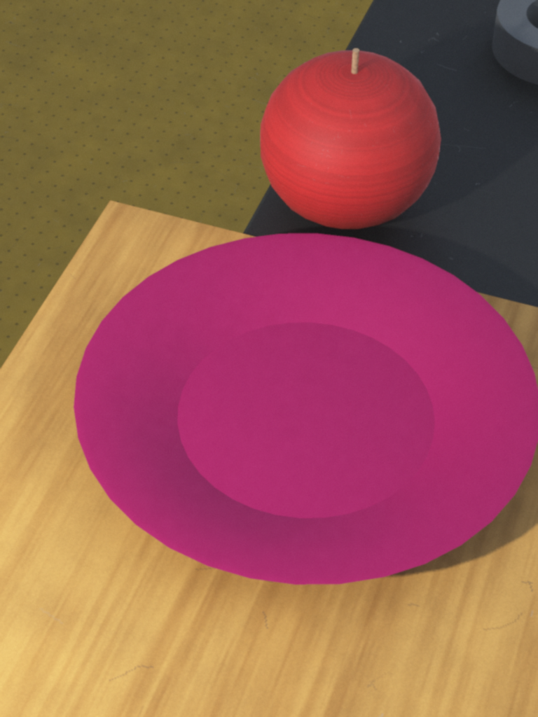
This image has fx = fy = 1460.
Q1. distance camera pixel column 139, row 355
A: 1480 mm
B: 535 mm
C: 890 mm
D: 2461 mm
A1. B

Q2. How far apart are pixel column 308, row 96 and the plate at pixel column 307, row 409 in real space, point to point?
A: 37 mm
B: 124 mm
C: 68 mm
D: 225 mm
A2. B

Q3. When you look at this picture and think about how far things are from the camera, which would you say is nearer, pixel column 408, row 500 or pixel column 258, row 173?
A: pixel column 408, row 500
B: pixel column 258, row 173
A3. A

